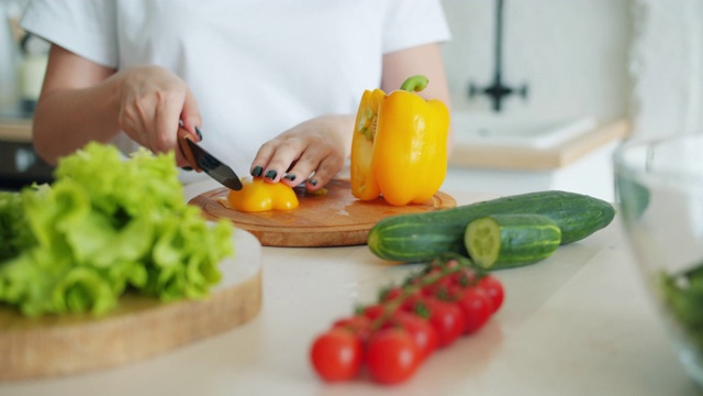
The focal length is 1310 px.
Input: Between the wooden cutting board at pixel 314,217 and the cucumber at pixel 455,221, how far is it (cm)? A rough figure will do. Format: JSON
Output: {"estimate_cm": 16}
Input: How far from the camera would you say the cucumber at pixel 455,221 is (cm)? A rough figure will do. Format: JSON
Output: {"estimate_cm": 99}
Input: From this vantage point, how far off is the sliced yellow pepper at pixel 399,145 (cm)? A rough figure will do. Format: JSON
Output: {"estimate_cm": 116}
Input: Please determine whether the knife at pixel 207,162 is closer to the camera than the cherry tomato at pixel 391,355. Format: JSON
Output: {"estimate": false}
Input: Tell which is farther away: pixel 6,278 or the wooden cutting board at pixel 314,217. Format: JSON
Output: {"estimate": "wooden cutting board at pixel 314,217"}
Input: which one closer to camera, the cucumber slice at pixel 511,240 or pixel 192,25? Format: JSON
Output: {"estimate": "cucumber slice at pixel 511,240"}
